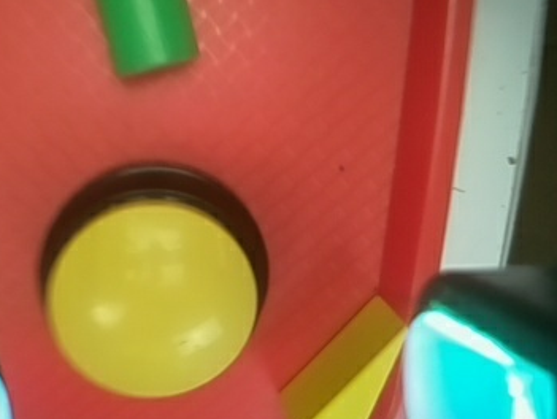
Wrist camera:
Point (130, 57) sits 15.9 centimetres from the camera.
Point (283, 237) sits 21.2 centimetres from the camera.
Point (288, 342) sits 22.4 centimetres from the camera.
Point (156, 11) sits 15.7 centimetres from the camera.
